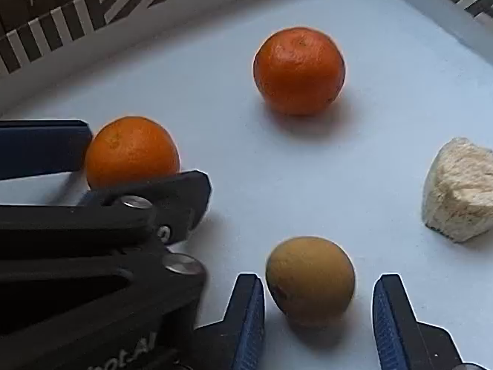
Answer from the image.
What's the brown round fruit at pixel 308,271's width?
=> 2.2 centimetres.
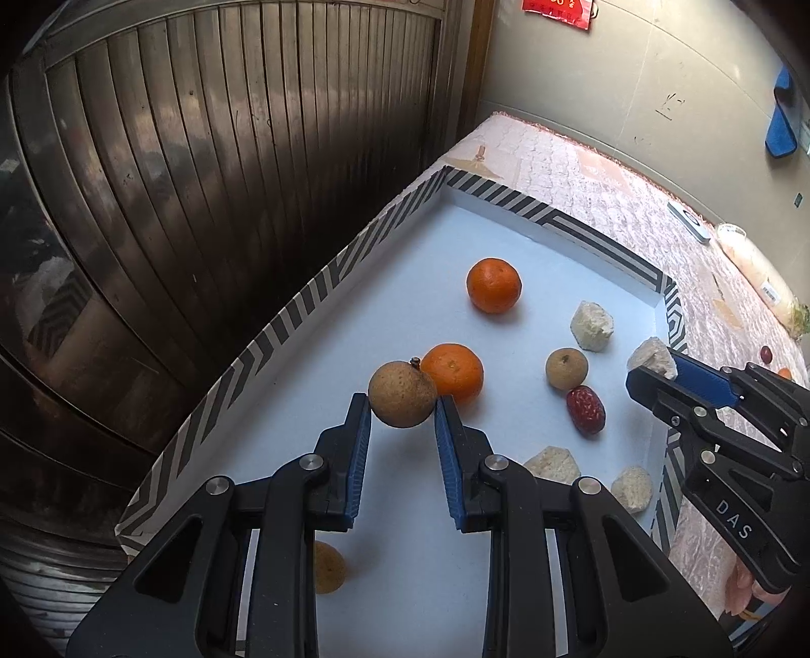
What's the orange at pixel 493,282's width?
=> 3.3 centimetres.
